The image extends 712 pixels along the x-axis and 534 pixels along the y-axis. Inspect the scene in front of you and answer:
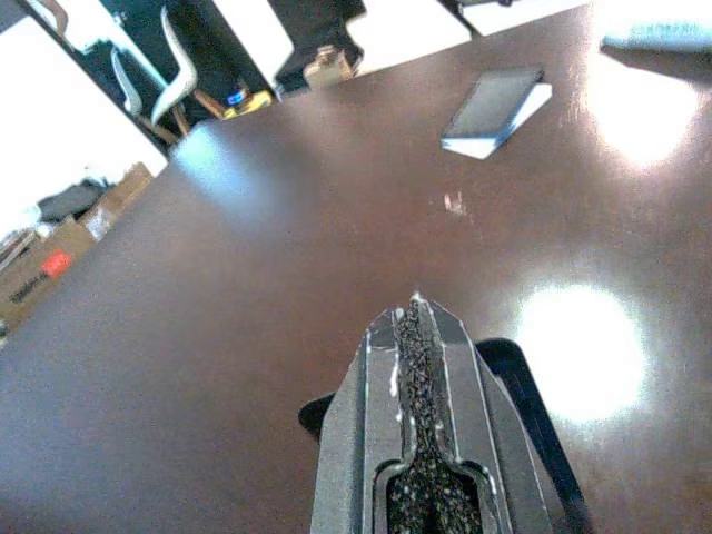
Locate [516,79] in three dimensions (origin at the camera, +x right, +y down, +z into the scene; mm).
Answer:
(129, -152, 367)

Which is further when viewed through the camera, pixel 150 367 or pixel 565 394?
pixel 150 367

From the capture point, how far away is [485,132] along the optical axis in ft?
1.126

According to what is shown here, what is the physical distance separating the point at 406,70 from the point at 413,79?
0.029m

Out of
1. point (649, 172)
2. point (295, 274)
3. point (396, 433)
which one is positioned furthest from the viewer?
point (295, 274)

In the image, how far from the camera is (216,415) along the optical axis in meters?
0.288

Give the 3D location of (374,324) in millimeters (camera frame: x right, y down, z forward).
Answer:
(4, 13, 100)

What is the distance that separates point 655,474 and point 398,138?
0.319 metres

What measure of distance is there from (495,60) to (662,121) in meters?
0.182

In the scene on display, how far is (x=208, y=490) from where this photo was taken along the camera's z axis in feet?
0.821

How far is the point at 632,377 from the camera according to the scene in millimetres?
186

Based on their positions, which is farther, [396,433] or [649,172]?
[649,172]

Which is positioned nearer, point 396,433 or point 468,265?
point 396,433

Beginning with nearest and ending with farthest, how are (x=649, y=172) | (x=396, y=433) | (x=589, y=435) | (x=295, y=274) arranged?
(x=396, y=433)
(x=589, y=435)
(x=649, y=172)
(x=295, y=274)

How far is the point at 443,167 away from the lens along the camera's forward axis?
34.6 centimetres

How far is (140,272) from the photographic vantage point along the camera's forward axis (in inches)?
19.93

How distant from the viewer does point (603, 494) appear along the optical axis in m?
0.166

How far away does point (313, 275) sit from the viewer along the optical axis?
338 mm

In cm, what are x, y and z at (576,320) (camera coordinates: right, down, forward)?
(10.5, 2.6, 21.5)

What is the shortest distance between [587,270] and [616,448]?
0.090m

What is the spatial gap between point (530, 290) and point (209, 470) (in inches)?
8.11

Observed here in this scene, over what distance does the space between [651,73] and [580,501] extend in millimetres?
278

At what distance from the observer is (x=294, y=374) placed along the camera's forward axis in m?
0.278
